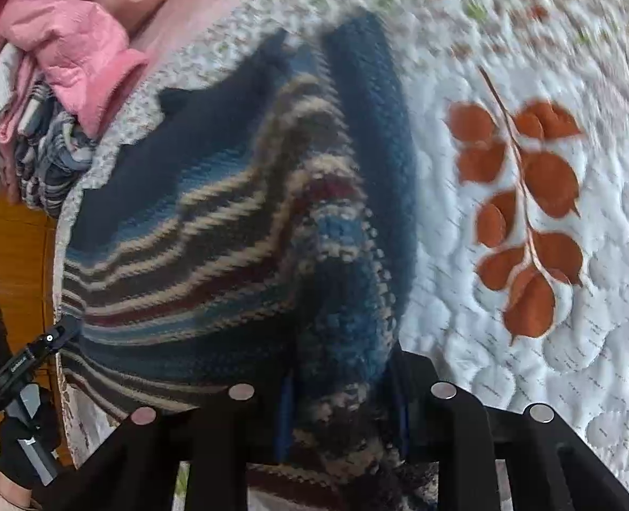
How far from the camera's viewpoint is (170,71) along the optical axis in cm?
31.0

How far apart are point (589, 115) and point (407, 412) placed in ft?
0.431

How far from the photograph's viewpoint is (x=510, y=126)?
0.365 feet

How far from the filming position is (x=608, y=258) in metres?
0.084

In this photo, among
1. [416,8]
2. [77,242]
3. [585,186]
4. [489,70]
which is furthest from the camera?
[77,242]

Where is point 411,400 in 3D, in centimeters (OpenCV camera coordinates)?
(2.5, 3.8, 7.8)

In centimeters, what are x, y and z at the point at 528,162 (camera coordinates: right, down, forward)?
(8.4, -3.6, 10.6)

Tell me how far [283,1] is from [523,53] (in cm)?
20.4

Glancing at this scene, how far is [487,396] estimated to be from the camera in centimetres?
11.0

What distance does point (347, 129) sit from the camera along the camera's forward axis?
127mm

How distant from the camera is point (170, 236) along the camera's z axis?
0.210 meters

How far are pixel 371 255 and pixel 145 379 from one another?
0.215 meters

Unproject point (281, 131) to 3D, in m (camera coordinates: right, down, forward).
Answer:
(-0.017, -0.059, 0.148)

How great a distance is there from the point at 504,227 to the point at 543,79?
0.072m

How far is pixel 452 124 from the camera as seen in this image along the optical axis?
0.419 ft

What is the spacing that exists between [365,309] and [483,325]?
0.051 m

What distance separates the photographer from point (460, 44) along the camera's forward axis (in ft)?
0.420

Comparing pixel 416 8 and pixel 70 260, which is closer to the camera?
pixel 416 8

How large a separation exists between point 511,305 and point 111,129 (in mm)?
540

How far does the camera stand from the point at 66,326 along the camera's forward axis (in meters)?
0.293

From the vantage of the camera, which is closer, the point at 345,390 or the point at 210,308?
the point at 345,390

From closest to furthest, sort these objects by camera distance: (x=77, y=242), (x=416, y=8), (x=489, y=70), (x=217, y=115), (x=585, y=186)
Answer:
(x=585, y=186) < (x=489, y=70) < (x=416, y=8) < (x=217, y=115) < (x=77, y=242)
